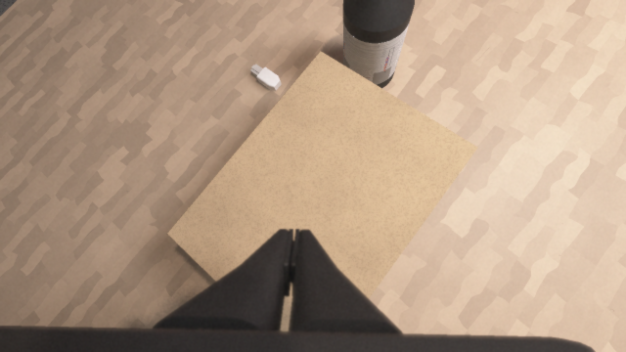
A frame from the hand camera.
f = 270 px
(1) Which is closer to the camera if you compare the plug near (266, 77) and the bottle near (375, 36)? Answer in a sentence.
Solution: That would be the bottle.
(2) Depth estimate for the spot at pixel (264, 155), please. In inches, please. Tell me briefly.
Solution: Approximately 8.8 in.
(3) Give the depth of the box near (327, 179) relative to the camera. In inches, please. Tell me briefly.
Solution: Maybe 8.3 in.
(4) Quick sanity check: the spot at pixel (386, 63) more than 4.5 in out from the camera? Write 1 for yes and 0 for no.
Solution: 1
(5) dist the plug near (266, 77) to the bottle near (375, 36) (inches)? Answer in a sentence.
Solution: That's roughly 5.9 in.
(6) What depth does the camera see the spot at pixel (327, 13) at (inches)? Answer in a sentence.
Solution: The spot at pixel (327, 13) sits about 14.3 in away.
